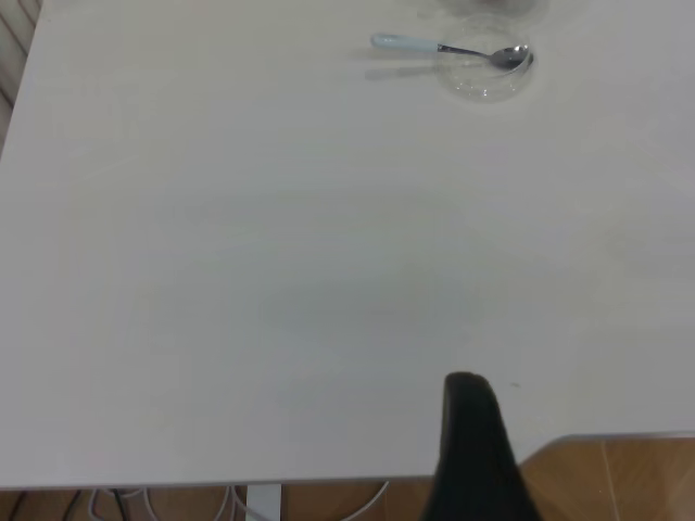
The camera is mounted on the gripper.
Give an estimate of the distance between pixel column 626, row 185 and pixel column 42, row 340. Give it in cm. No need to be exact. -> 47
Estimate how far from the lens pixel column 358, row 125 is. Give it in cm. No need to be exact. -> 57
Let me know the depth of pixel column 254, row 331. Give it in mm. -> 496
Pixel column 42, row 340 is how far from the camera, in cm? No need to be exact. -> 50
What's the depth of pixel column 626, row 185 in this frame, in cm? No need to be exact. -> 54
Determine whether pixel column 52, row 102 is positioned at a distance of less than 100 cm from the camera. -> yes
